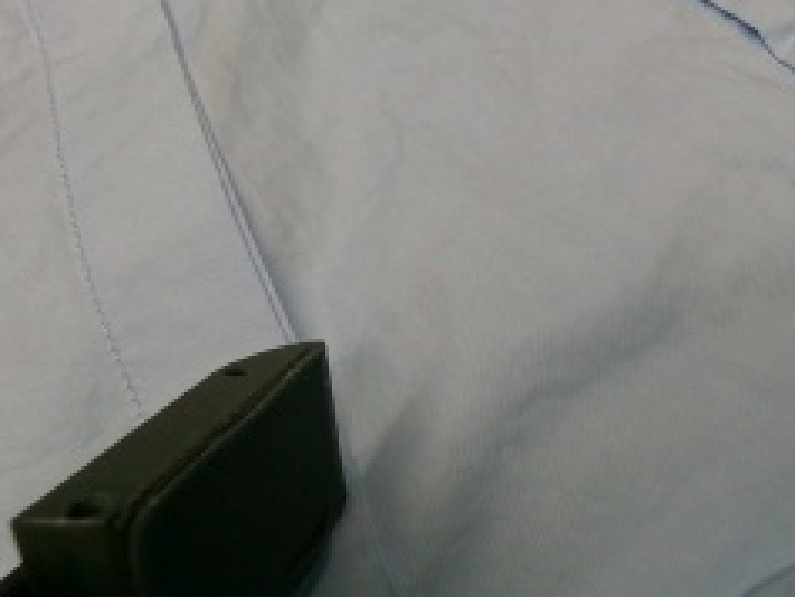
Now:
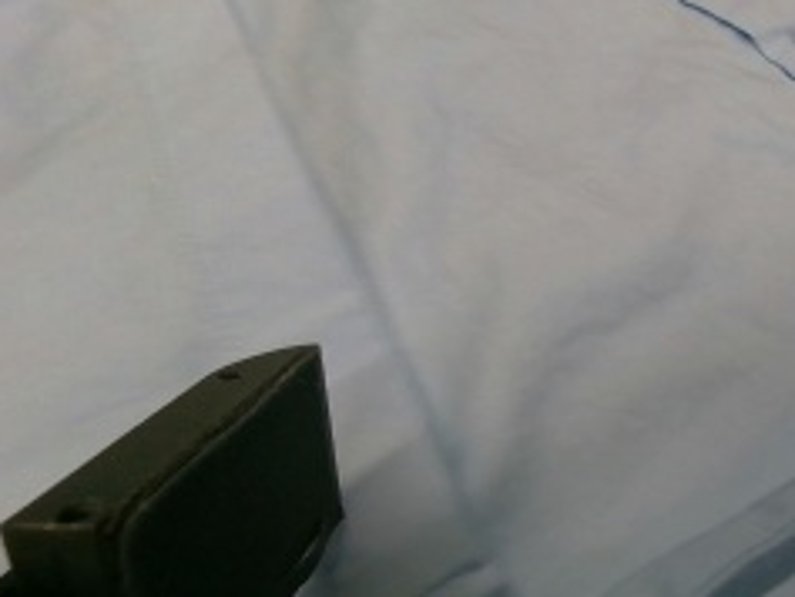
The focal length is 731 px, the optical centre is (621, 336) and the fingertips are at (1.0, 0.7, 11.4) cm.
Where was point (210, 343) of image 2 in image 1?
[110, 397]
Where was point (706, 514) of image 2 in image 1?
out of view
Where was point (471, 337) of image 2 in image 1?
[409, 401]
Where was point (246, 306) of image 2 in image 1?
[153, 354]
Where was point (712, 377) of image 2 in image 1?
[690, 452]
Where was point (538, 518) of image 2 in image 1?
out of view
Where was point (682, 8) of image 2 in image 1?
out of view
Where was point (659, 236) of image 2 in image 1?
[637, 277]
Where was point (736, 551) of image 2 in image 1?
out of view
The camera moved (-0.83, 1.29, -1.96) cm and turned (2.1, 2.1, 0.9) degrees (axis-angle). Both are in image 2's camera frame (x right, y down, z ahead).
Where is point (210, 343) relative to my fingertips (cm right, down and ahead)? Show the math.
Same point in image 1: (110, 397)
Lens distortion: small
With the camera's turn undone = (110, 397) rotated by (-2.1, -2.1, -0.9) degrees = (68, 435)
Parallax in x = 68 − 210 = -142 px
Pixels from centre = 68 − 621 = -553 px
Depth = (focal length × move right − pixels from centre × move ahead) / parallax = (731 × (-0.83) − (-553) × (-1.96)) / (-142) = (-606.73 − 1083.88) / (-142) = -1690.61 / (-142) = 11.9 cm
Right of the camera = (x − centre x) × depth / focal length = (210 − 621) × 11.9 / 731 = -6.7 cm
Down from the camera = (y − centre y) × depth / focal length = (343 − 336) × 11.9 / 731 = 0.1 cm
From the fingertips = (right, down, depth) − fingertips = (-6.7, 0.1, 11.9) − (1.0, 0.7, 11.4) = (-7.7, -0.6, 0.5) cm
Would closing now pinch that exact spot? no
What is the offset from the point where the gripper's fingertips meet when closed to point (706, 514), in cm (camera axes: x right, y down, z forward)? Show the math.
Same point in image 1: out of view, so can't triangulate
Depth by eye ≈ 10.6 cm
Right of the camera = (x − centre x) × depth / focal length = (706 − 621) × 10.6 / 731 = 1.2 cm
Down from the camera = (y − centre y) × depth / focal length = (514 − 336) × 10.6 / 731 = 2.6 cm
From the fingertips = (right, down, depth) − fingertips = (1.2, 2.6, 10.6) − (1.0, 0.7, 11.4) = (0.2, 1.9, -0.8) cm
Would closing now pinch that exact spot? maybe
